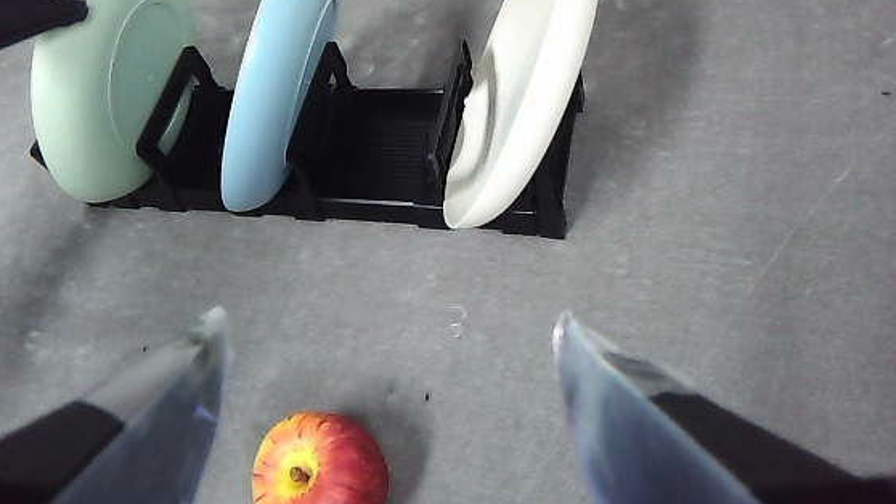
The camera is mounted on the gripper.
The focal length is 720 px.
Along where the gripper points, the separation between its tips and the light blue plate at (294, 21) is 29.6 cm.
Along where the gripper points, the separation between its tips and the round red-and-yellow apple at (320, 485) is 17.6 cm.
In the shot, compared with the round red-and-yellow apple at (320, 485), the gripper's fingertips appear higher.
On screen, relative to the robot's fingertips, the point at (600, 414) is lower.
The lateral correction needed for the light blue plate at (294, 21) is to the left.
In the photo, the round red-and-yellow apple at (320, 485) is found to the left of the gripper.
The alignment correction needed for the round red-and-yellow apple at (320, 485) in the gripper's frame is 3.7 cm left and 20.0 cm down.
